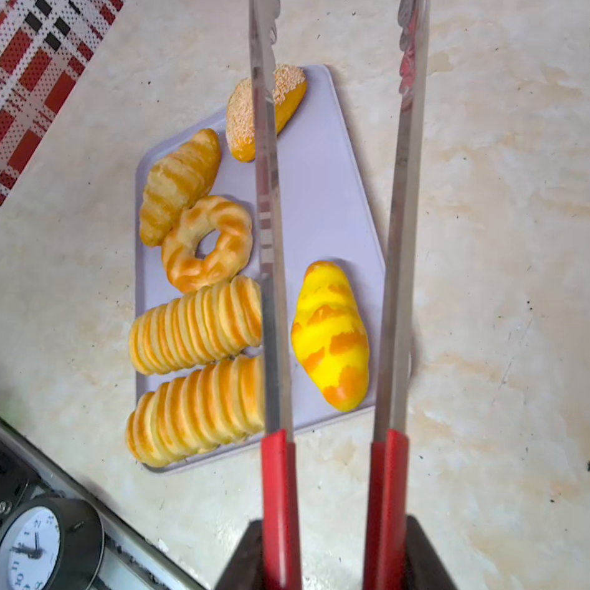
If the loaf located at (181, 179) slid sideways at a constant speed, which way, left or right, would get it out of the photo sooner?
1. right
2. left
2
If this photo were flipped horizontally, which side would the loaf be on, right or left?
1. left
2. right
2
